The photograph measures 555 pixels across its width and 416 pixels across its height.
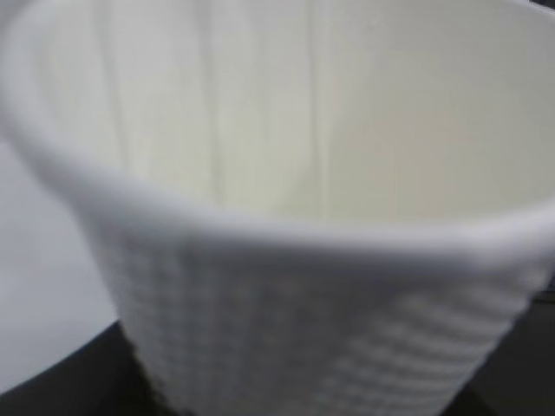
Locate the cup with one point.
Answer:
[285, 172]

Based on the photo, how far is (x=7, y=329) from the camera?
392 mm

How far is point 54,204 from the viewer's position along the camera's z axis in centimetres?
56.3

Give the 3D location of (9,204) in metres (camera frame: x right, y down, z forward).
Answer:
(-0.350, 0.013, 0.563)

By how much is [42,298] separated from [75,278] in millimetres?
35

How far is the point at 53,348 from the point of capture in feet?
1.234

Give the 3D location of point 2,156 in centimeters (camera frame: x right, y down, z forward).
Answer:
(-43.1, -5.9, 67.3)

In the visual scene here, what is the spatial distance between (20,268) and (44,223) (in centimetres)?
8.2

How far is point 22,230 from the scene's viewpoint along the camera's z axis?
1.696ft

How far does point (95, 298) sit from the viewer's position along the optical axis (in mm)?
427

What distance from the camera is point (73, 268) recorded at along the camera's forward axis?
46.2 cm

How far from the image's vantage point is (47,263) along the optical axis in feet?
1.539

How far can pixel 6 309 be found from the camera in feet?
1.351
